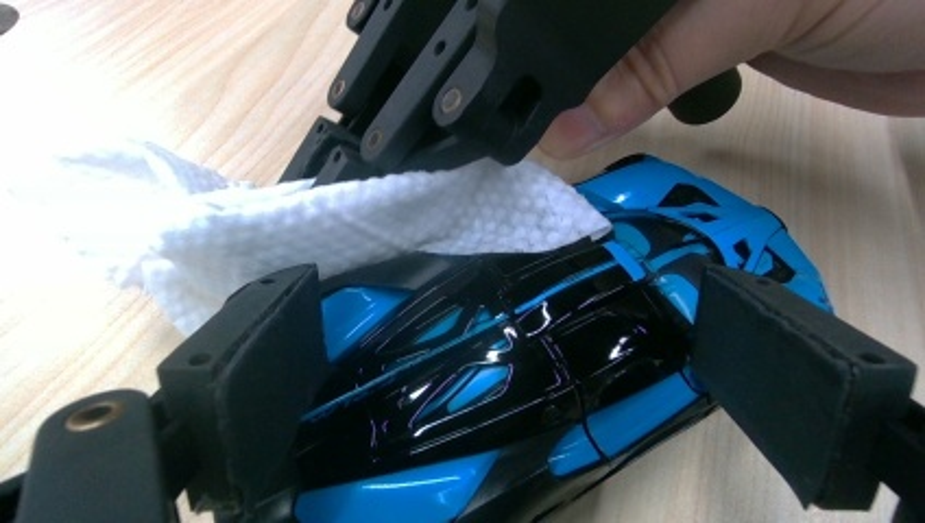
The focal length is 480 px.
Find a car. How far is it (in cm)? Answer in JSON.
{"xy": [505, 378], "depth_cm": 9.1}
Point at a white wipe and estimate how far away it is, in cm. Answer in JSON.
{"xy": [188, 234], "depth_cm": 9.2}
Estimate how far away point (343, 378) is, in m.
0.09
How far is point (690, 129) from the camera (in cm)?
18.5
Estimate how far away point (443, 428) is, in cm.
8.9
